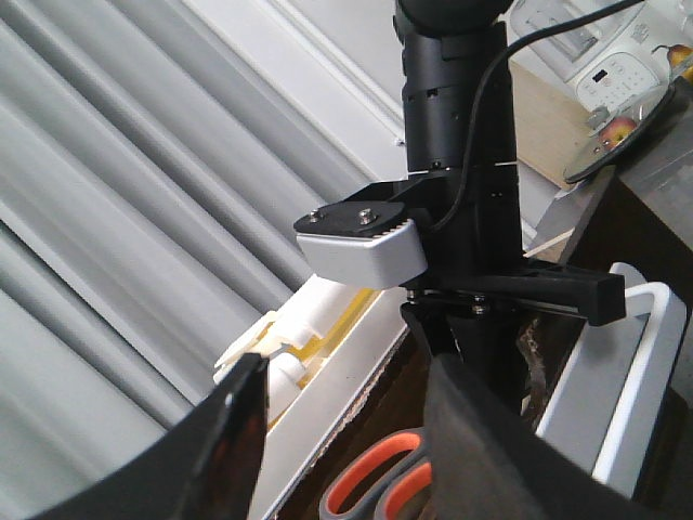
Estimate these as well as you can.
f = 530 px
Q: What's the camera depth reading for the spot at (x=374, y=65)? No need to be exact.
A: 128 centimetres
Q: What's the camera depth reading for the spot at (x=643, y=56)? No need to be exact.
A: 118 centimetres
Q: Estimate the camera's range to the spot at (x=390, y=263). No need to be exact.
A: 21 centimetres
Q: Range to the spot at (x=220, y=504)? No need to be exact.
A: 7 centimetres
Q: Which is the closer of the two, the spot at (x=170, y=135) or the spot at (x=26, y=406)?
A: The spot at (x=26, y=406)
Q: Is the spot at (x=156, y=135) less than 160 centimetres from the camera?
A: Yes
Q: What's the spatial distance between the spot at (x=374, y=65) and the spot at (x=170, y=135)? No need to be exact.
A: 53 centimetres
